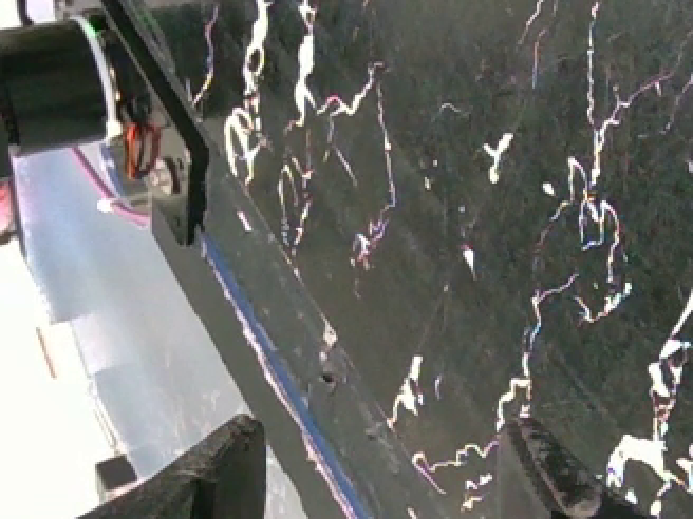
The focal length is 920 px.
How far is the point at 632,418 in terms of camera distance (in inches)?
8.27

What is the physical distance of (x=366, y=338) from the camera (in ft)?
1.070

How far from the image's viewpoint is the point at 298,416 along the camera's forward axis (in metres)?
0.408

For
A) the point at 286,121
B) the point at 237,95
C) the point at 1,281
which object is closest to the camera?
the point at 286,121

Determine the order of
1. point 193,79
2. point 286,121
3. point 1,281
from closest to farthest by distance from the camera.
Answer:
1. point 286,121
2. point 193,79
3. point 1,281

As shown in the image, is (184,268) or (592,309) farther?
(184,268)

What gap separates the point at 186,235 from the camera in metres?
0.469

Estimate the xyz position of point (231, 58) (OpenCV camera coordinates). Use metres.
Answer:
(-0.044, -0.077, 0.365)

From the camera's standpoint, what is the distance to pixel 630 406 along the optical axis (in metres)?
0.210

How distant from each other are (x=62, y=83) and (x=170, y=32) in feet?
0.242

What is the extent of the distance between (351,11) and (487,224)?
8.0 centimetres

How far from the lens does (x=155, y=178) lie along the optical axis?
0.476 metres

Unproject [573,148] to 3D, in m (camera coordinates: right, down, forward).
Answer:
(0.051, -0.025, 0.205)

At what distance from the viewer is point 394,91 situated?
0.267 metres

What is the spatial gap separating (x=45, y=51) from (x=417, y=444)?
0.276 m

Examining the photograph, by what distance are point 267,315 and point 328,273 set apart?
0.082 metres

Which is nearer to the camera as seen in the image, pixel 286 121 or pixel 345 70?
pixel 345 70

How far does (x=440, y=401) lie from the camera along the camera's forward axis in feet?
0.952

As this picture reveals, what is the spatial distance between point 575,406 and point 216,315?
0.276 m

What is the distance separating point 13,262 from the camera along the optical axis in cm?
112.1

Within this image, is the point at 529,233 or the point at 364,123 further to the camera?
the point at 364,123

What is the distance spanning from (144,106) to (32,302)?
0.669 metres

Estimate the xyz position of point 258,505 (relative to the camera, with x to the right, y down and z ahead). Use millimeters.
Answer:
(-14, 39, 145)
